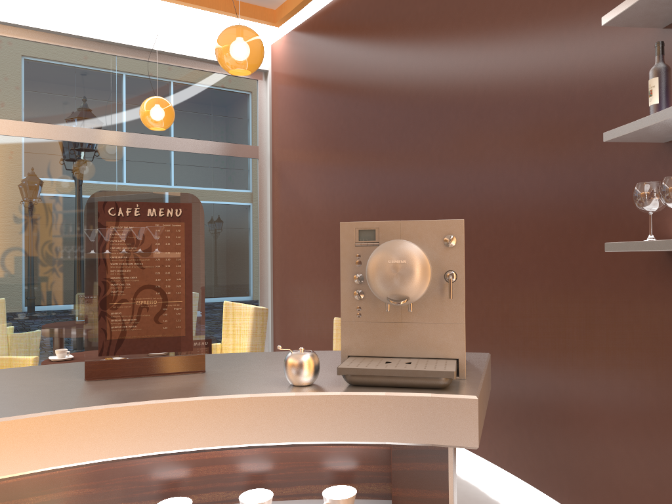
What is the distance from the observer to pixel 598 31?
266 centimetres

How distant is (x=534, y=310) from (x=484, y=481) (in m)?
1.15

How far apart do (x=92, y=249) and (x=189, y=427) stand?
0.46 m

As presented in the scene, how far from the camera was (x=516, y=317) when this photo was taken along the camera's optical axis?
332 centimetres

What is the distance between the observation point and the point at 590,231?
8.95 ft

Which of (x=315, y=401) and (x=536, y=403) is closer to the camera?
(x=315, y=401)

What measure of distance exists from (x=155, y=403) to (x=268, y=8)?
5.81 metres

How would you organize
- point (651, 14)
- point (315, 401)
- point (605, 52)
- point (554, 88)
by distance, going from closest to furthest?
1. point (315, 401)
2. point (651, 14)
3. point (605, 52)
4. point (554, 88)

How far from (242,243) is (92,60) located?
2.36 metres

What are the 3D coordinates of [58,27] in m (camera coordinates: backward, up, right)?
(-5.44, 2.09, -2.60)

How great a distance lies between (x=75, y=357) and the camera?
4.07 m

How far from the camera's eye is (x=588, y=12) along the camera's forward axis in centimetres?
273

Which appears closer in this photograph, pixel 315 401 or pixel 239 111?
pixel 315 401

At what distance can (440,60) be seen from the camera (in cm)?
408

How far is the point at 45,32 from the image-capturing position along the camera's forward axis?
5451mm

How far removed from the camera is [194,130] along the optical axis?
20.4ft

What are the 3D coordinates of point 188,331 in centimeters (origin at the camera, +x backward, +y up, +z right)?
(-134, -18, -34)

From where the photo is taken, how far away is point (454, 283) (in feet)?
4.06

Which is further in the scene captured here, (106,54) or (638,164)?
(106,54)

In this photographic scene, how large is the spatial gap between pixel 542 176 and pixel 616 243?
3.32 ft

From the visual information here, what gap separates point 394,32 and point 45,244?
3682 mm

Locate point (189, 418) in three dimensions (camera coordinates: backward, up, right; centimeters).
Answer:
(-109, -31, -27)

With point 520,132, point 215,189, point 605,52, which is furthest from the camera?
point 215,189
